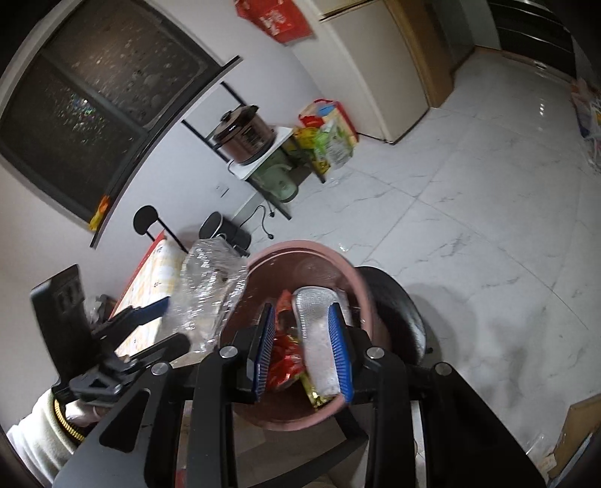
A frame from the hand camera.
At which pixel can you see a pink basin, and how far away, in cm?
[361, 285], 22.5 centimeters
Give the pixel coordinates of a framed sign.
Not in the image.
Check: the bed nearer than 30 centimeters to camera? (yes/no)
Not in this picture.
